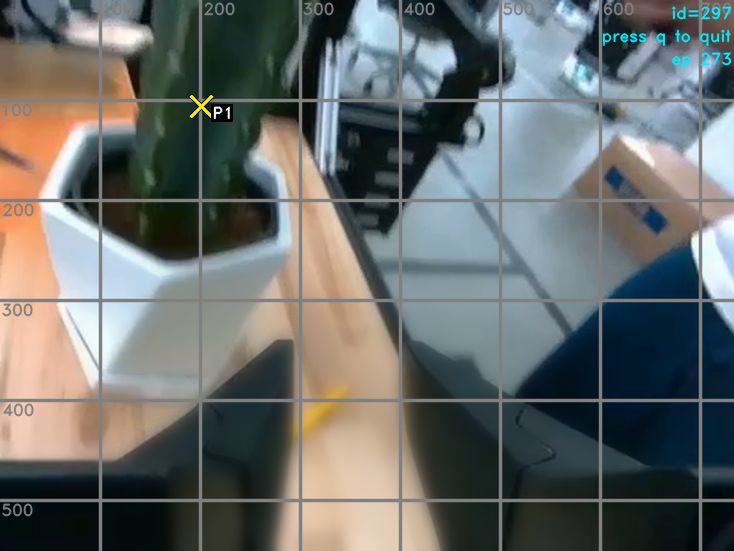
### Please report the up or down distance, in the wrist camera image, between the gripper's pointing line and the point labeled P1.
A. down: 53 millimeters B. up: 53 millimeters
B

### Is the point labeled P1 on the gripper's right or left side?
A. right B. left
B

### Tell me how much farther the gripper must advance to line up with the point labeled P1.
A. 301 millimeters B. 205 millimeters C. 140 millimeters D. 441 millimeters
C

